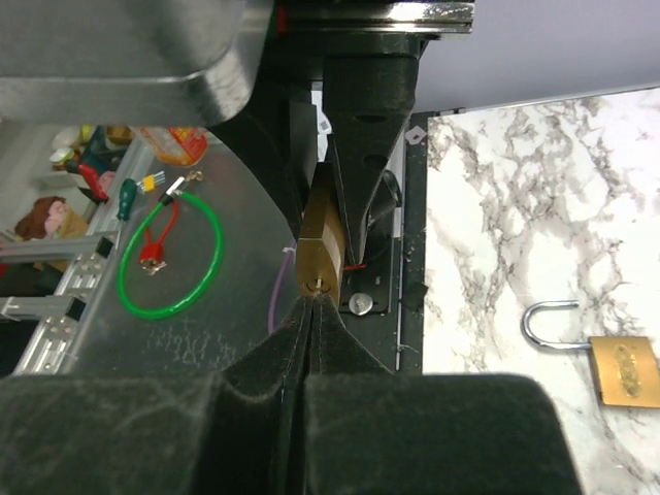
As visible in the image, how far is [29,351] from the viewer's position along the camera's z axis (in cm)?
62.7

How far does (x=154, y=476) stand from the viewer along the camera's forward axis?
0.096 ft

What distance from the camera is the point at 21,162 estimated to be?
2.204 meters

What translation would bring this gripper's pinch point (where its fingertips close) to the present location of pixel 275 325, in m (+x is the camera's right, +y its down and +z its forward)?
(-0.068, 0.079, 0.381)

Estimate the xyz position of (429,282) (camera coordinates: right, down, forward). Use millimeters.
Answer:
(120, 40, 502)

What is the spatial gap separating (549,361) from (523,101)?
0.409 metres

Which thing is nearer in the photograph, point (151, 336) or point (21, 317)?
point (151, 336)

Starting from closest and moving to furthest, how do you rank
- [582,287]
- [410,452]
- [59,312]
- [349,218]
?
[410,452] < [349,218] < [582,287] < [59,312]

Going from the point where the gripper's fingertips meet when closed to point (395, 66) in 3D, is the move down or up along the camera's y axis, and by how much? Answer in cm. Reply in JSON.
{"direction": "up", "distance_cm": 6.6}

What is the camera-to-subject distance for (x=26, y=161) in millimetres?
2228

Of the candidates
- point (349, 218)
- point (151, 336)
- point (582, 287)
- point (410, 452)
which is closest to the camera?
point (410, 452)

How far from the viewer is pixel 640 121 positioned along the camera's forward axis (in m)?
0.534

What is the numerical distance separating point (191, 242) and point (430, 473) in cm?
66.6

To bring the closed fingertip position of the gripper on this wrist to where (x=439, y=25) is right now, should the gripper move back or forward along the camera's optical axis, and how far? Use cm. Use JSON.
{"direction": "back", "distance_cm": 5.5}

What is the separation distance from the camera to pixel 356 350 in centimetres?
9.1

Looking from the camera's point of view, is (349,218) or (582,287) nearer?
(349,218)

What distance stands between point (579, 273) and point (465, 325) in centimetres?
14.0

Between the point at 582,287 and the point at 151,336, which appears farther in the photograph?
the point at 151,336

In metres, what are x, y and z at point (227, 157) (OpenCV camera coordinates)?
(-0.193, -0.169, 0.742)

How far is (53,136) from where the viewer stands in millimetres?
2386

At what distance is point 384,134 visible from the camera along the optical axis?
119 millimetres

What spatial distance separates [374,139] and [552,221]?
0.455 m

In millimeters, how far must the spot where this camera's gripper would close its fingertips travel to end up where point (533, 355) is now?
362

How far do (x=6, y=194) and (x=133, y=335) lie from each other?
2.143 meters

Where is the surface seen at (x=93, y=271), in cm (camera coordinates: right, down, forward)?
(-41.0, 3.8, 68.8)

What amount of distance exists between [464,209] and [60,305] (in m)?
0.633

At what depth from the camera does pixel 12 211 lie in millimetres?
2139
